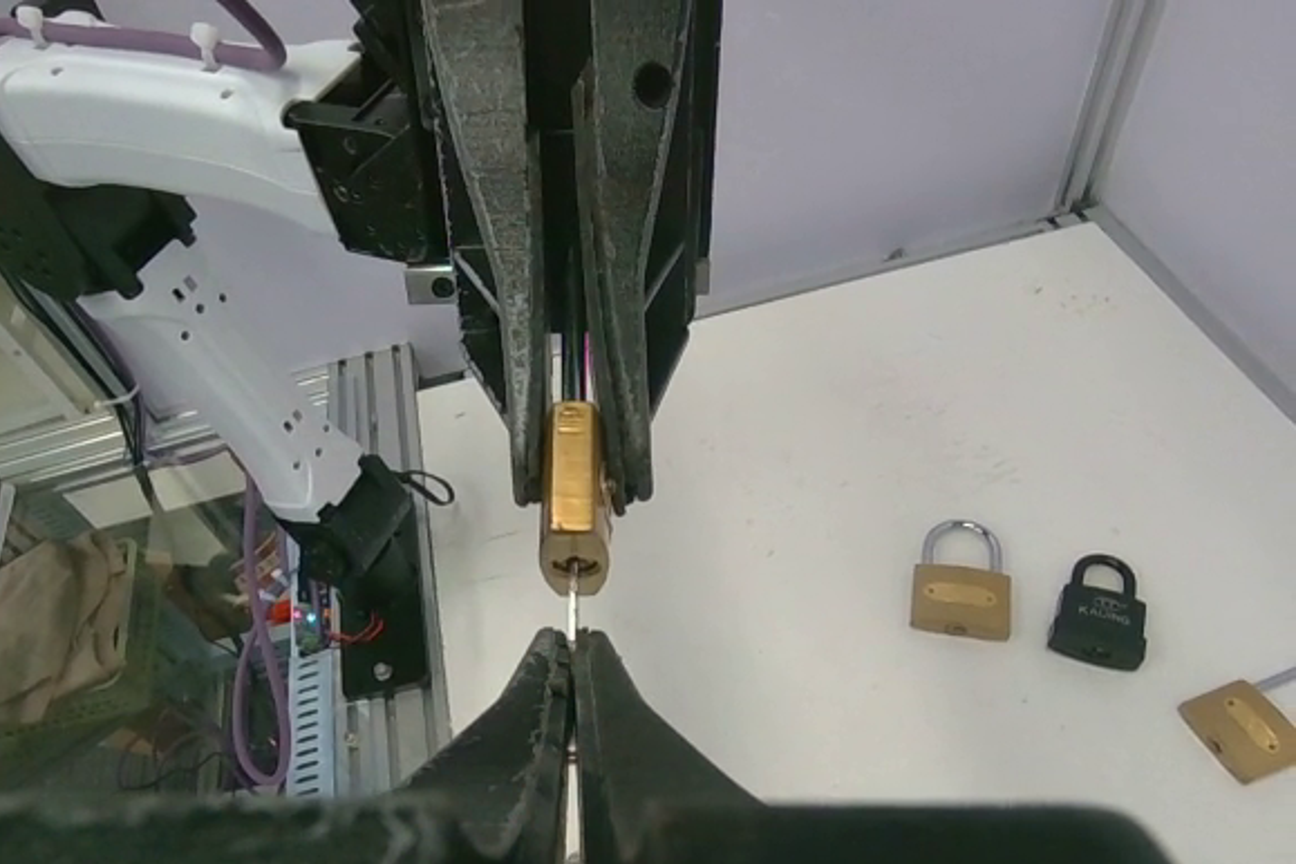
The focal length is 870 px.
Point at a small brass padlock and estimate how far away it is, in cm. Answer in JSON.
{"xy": [965, 603], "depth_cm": 61.9}
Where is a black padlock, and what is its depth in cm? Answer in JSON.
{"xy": [1100, 627], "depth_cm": 58.5}
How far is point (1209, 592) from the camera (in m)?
0.615
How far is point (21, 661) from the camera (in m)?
0.961
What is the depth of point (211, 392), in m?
0.529
